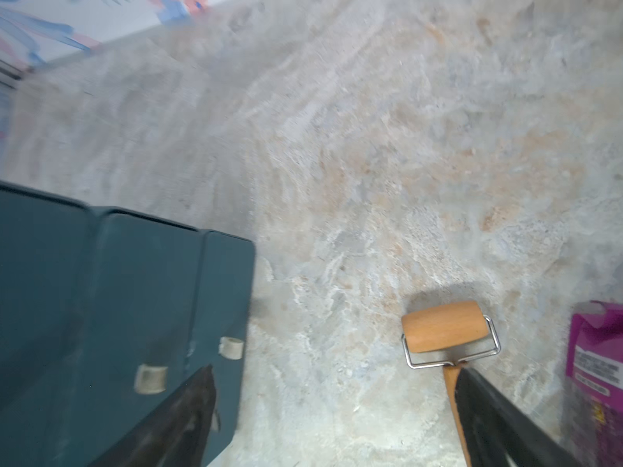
The gap between the jaw tips and the wooden roller seen at (445, 328) is about 13 centimeters.
